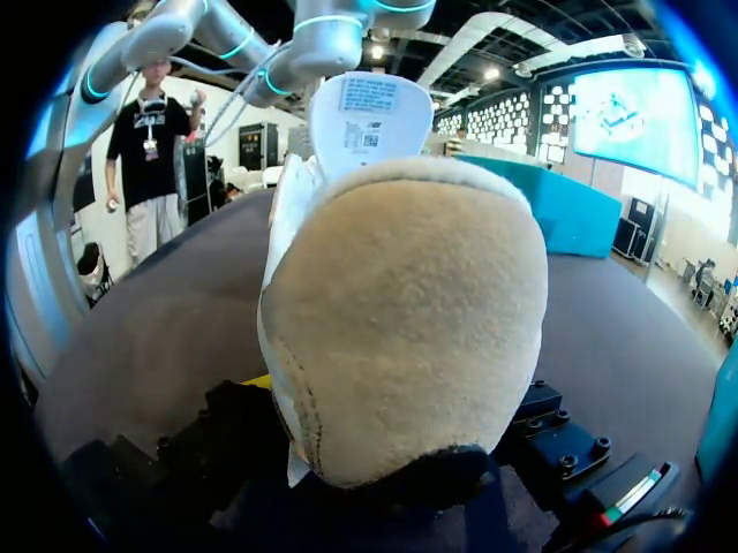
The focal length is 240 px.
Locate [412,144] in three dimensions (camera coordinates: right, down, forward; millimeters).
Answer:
(18, -93, 143)

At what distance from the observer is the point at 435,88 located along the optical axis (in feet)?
16.82

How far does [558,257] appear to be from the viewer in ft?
1.13

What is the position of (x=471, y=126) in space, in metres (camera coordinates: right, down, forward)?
(2.424, -4.439, 5.500)

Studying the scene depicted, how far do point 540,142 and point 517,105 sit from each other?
1.23 meters

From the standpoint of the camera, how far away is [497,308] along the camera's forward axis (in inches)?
1.88

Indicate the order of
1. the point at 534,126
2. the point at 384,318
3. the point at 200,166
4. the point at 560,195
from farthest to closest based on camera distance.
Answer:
the point at 534,126 → the point at 200,166 → the point at 560,195 → the point at 384,318

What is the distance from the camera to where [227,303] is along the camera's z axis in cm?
18.9

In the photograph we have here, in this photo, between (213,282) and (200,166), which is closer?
(213,282)

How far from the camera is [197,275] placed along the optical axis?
0.740 ft

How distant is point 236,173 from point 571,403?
14.439 feet

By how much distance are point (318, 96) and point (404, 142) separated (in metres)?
0.06

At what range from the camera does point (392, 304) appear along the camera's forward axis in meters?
0.05

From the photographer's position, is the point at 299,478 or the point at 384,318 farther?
the point at 299,478

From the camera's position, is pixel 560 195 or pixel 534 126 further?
pixel 534 126

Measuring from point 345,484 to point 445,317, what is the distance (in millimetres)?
49

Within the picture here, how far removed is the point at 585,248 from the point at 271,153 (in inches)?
200.13

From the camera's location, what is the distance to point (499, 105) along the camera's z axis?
4723 mm

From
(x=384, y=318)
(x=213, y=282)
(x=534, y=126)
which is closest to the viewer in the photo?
(x=384, y=318)

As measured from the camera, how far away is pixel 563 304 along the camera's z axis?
220 mm

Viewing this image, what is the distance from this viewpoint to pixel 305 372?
0.164 feet

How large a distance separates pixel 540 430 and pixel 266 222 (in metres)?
0.46

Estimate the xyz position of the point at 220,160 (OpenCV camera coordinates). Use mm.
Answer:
(-2339, -1750, 2550)
